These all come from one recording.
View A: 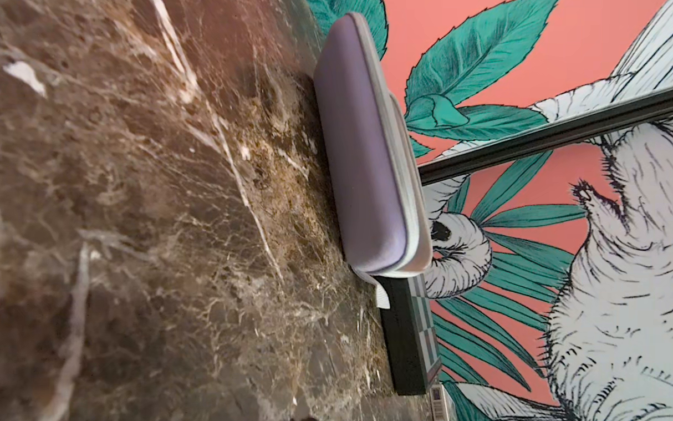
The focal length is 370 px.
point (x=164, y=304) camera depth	0.11 m
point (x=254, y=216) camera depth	0.17 m
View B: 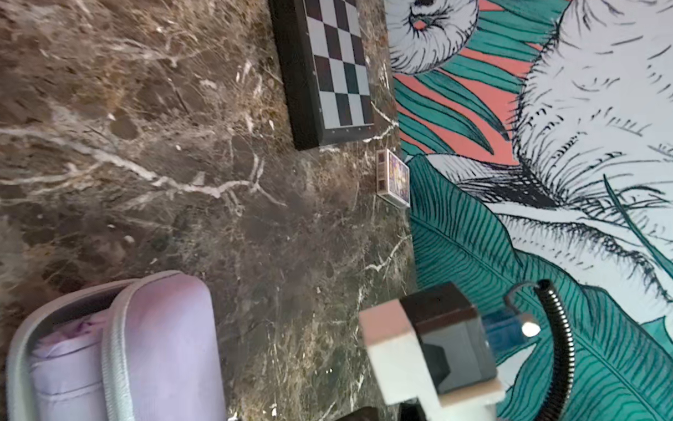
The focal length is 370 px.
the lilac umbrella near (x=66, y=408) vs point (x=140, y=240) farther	point (x=140, y=240)
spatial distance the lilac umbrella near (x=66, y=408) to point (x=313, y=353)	0.24 m
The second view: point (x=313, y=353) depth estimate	0.36 m
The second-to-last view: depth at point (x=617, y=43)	0.60 m
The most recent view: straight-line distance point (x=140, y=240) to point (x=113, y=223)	0.02 m
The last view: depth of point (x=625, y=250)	0.60 m
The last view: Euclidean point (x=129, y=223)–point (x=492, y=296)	0.64 m
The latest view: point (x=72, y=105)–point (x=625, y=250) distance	0.71 m
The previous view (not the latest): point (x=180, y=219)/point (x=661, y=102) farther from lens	point (x=661, y=102)
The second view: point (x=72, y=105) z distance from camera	0.18 m
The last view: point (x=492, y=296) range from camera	0.69 m
